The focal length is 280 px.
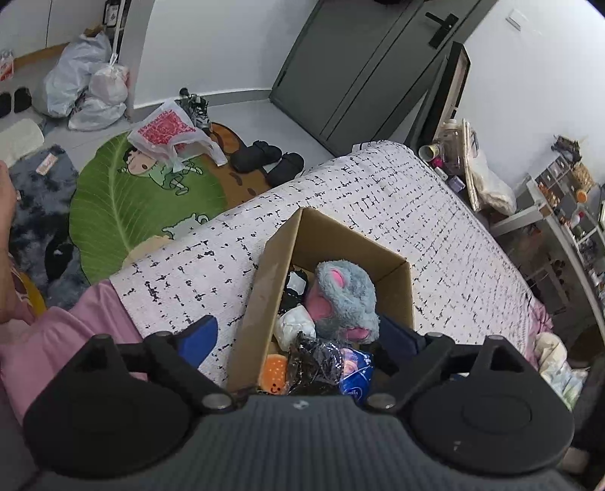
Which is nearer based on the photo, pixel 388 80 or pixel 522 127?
pixel 522 127

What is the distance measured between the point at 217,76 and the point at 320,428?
1.479 meters

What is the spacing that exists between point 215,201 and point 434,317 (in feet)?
2.572

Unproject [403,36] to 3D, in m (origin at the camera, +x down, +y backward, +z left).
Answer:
(-1.007, -0.964, -0.486)

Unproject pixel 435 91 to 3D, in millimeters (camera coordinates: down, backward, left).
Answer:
(-546, -762, -462)

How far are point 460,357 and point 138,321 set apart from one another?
264 mm

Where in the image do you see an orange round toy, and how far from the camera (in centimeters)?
[274,374], 24.5 centimeters

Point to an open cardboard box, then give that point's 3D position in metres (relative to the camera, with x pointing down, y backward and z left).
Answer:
[264,279], at (0.027, -0.270, 0.034)

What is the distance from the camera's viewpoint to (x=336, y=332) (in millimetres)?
284

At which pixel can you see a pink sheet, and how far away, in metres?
(75, 332), 0.198 metres

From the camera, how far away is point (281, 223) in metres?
0.389

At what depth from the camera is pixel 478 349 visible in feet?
0.262

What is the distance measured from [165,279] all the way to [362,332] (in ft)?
0.708

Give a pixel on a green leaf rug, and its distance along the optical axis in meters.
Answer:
[124,211], 0.756 meters

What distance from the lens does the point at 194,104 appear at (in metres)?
1.036

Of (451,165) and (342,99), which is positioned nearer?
(451,165)

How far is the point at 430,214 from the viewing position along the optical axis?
2.011 feet

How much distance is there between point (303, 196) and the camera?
44.0 cm

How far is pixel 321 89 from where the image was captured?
1361mm

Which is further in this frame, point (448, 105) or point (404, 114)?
point (404, 114)

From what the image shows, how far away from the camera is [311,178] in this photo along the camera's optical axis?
48.5cm
